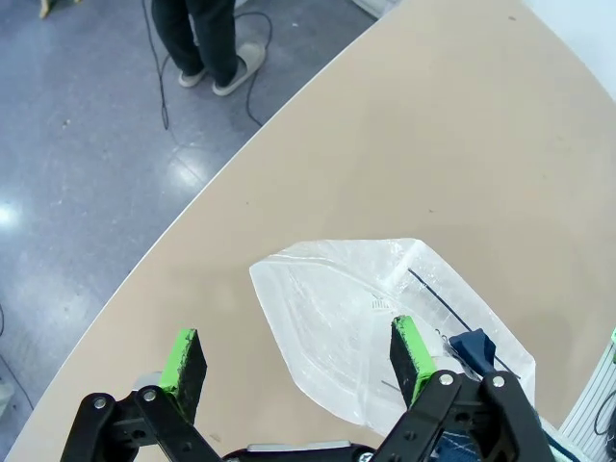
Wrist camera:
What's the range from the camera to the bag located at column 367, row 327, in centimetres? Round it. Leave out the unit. 32
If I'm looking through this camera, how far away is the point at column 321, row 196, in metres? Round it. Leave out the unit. 0.36
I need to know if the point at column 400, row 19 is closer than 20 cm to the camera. no
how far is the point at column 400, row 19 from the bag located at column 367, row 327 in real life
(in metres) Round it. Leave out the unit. 0.40
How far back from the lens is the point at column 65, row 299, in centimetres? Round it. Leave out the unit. 119
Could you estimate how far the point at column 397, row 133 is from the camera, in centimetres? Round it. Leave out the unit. 38
